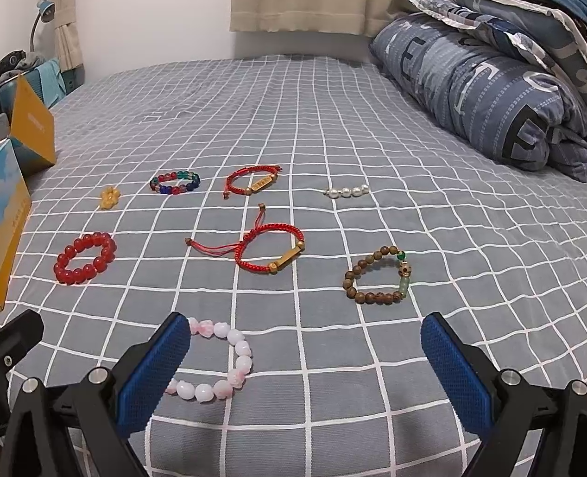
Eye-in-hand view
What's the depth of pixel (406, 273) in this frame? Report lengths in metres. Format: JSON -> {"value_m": 0.239}
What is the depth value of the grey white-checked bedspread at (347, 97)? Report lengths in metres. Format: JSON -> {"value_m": 0.763}
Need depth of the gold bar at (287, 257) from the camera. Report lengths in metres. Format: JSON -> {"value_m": 0.248}
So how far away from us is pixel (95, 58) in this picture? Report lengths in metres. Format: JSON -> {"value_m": 0.955}
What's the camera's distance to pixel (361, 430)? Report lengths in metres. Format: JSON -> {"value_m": 0.138}
